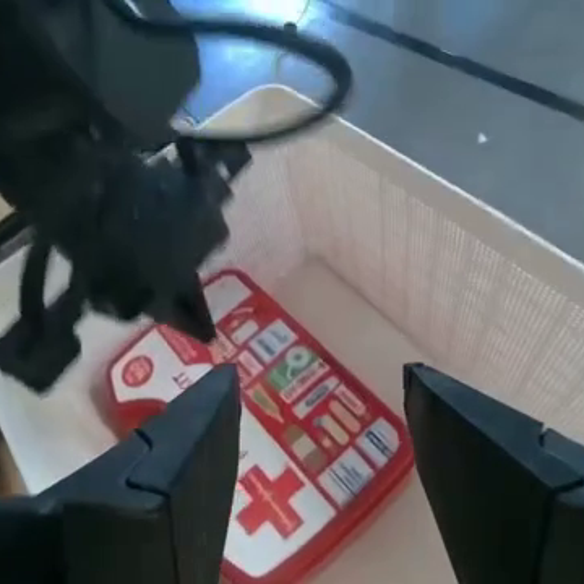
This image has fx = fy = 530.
forward distance from fingertips along the approach axis to the basket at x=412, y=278 ... 31.0 centimeters.
the basket left-right relation to gripper ... Right.
